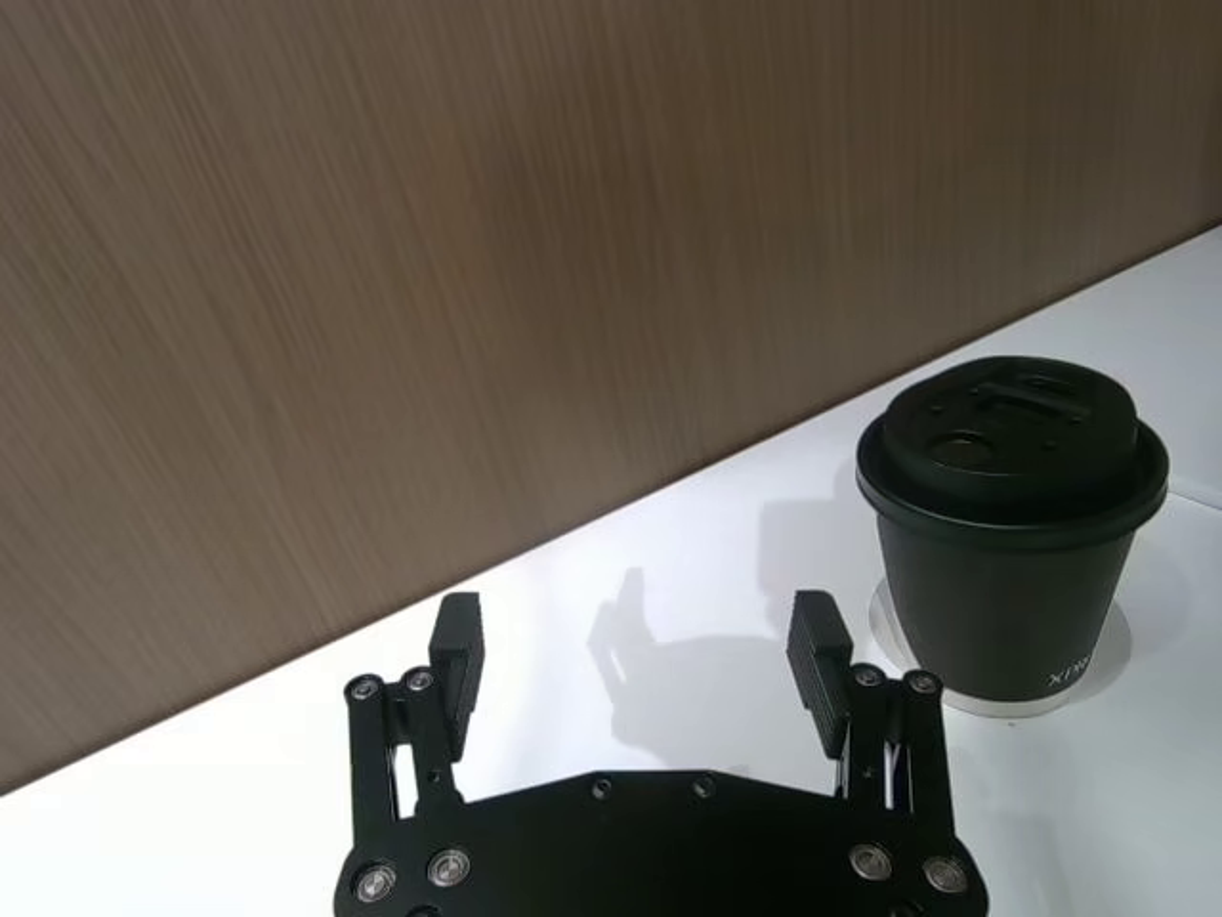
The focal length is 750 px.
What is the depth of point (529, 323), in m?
0.369
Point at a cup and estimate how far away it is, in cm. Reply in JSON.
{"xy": [1012, 535], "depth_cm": 20.7}
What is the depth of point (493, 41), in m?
0.312
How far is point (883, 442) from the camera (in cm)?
24.2
